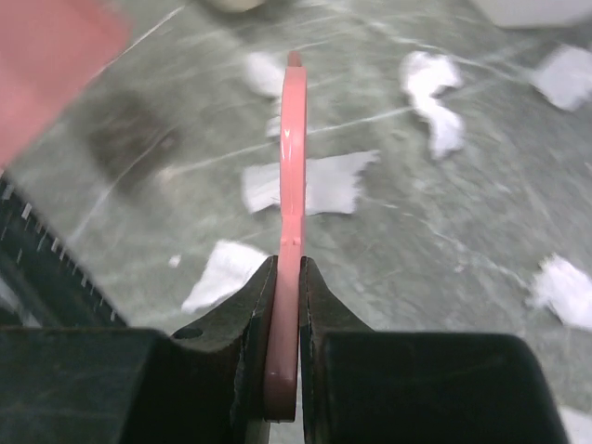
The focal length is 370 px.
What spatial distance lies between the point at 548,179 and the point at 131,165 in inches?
15.08

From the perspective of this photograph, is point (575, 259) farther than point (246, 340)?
Yes

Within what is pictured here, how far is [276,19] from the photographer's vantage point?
317 millimetres

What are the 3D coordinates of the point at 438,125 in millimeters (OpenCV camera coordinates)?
(119, -81, 302)

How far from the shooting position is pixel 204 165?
1.082ft

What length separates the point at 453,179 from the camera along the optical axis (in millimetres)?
331

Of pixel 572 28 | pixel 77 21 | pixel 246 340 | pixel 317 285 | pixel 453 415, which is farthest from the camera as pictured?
pixel 572 28

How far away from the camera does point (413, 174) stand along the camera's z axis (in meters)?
0.331

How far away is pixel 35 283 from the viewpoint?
0.337 metres

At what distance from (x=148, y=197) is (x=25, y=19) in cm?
17.1

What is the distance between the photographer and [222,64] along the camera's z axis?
321mm

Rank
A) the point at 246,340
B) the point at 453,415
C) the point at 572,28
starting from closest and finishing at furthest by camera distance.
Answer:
1. the point at 453,415
2. the point at 246,340
3. the point at 572,28

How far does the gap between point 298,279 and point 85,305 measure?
0.972 ft

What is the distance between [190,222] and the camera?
1.098ft

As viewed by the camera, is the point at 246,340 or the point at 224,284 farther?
the point at 224,284

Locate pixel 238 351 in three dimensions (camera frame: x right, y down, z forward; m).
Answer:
(-0.010, 0.023, 0.065)

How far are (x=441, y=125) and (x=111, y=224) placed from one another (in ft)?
0.998

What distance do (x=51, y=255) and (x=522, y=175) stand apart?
440mm

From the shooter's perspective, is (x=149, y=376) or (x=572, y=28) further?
(x=572, y=28)

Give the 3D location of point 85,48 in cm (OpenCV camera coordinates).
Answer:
(-10.8, -8.8, 18.6)

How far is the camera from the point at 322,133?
0.327 m

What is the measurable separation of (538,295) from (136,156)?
38.4cm

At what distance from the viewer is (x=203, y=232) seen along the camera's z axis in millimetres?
336
